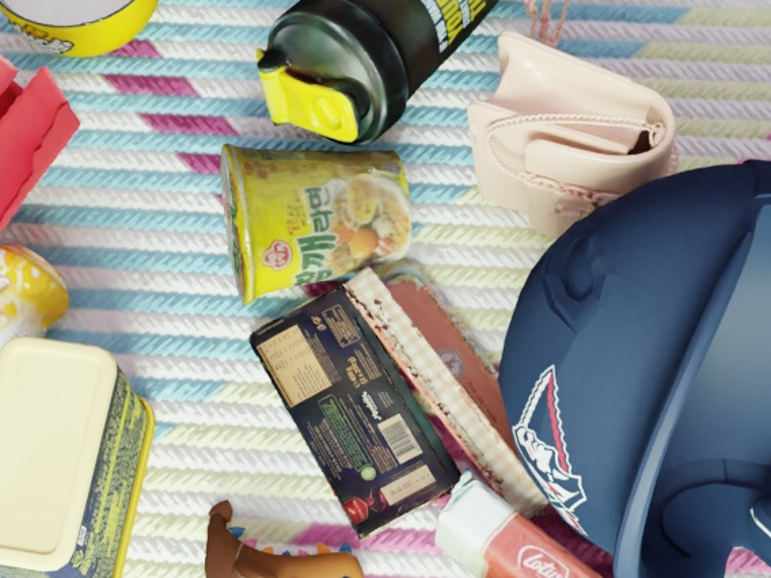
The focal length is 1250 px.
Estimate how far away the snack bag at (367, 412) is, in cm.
77.0
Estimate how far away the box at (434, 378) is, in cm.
75.5
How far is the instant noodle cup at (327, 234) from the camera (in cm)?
77.8
